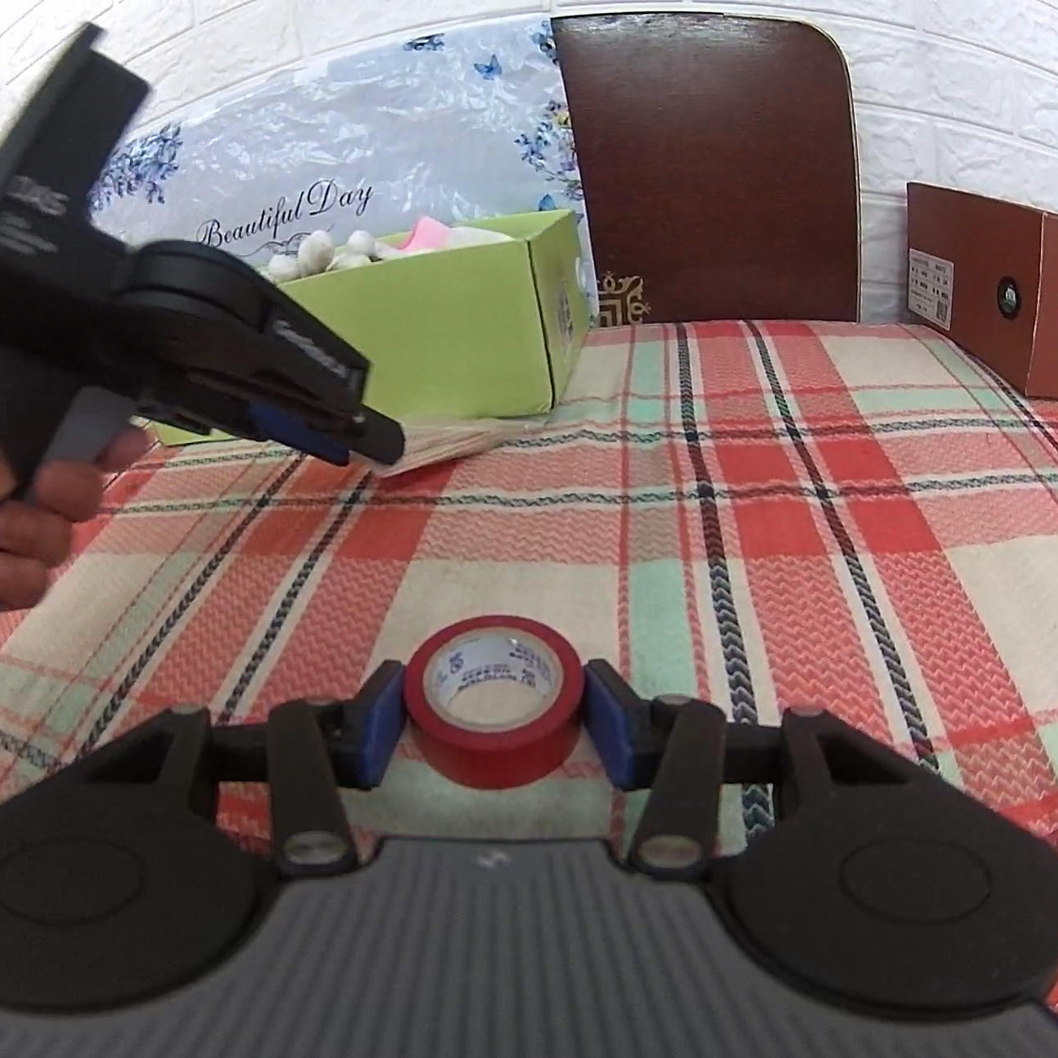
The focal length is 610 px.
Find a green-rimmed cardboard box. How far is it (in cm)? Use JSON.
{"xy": [474, 332], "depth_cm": 27.7}
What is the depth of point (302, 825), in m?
0.061
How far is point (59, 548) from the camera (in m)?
0.137
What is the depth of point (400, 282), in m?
0.269
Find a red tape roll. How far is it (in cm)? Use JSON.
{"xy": [491, 751], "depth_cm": 13.4}
